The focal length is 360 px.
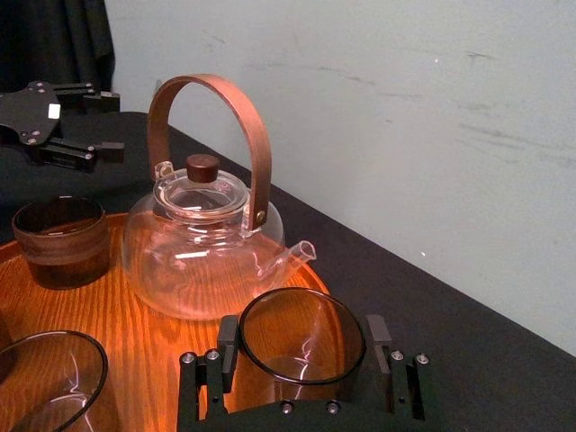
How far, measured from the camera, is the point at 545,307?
0.323m

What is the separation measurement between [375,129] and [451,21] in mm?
125

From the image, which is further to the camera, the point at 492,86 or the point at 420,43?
the point at 420,43

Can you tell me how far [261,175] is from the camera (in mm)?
249

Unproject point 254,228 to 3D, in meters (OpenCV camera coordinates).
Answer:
(-0.027, 0.005, 0.268)

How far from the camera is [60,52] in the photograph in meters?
0.809

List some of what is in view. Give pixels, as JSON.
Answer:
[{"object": "glass", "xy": [302, 337]}]

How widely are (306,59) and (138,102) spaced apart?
1.847ft

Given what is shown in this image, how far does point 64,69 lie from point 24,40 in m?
0.103

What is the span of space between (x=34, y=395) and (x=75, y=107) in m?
0.268

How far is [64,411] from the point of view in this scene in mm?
219

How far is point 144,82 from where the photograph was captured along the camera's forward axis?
31.23 inches

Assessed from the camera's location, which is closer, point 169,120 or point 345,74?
point 345,74

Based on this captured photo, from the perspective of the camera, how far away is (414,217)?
0.398 metres

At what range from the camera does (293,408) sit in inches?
4.92

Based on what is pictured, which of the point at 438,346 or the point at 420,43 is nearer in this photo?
the point at 438,346

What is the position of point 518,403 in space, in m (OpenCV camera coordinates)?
(0.171, 0.137, 0.263)

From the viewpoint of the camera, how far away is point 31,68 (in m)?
0.842
